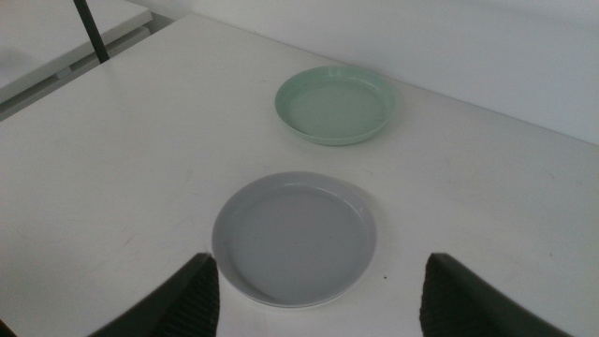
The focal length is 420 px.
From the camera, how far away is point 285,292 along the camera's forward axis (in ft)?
1.464

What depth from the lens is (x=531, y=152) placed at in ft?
1.901

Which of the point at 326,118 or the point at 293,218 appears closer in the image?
the point at 293,218

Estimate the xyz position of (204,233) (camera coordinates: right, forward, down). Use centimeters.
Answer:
(-11.3, 50.3, 7.8)

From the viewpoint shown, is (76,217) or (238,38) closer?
(76,217)

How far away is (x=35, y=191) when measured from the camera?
570 millimetres

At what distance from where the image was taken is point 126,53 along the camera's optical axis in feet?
2.603

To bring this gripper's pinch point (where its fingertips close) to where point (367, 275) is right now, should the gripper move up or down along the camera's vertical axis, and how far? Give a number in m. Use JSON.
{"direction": "down", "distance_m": 0.086}

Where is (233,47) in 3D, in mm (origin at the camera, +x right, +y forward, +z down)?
(-122, 783, -223)

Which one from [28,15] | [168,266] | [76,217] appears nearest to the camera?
[168,266]

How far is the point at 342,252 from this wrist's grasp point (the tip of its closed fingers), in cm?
36.6

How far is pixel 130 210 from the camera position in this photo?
0.536 m

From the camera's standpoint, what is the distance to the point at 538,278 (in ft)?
1.489

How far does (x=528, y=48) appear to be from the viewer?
0.564m

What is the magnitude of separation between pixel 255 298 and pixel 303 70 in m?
0.418

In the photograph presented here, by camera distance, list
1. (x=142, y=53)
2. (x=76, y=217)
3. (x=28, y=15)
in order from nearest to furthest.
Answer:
(x=76, y=217)
(x=142, y=53)
(x=28, y=15)

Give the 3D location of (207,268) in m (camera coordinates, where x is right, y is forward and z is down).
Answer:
(-0.023, 0.104, 0.024)

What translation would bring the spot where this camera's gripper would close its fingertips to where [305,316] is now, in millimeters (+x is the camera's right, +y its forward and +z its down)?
(-1, 315, 120)

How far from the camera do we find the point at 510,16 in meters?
0.552

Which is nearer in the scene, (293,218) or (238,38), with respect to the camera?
(293,218)

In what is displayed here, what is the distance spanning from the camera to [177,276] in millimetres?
98

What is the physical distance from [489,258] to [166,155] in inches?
17.13

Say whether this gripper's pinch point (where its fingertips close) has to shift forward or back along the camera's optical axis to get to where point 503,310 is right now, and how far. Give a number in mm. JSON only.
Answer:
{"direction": "back", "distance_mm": 34}

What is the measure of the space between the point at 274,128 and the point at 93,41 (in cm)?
38.6

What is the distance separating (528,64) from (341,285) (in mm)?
396

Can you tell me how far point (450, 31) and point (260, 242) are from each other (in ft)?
1.330

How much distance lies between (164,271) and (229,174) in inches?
6.01
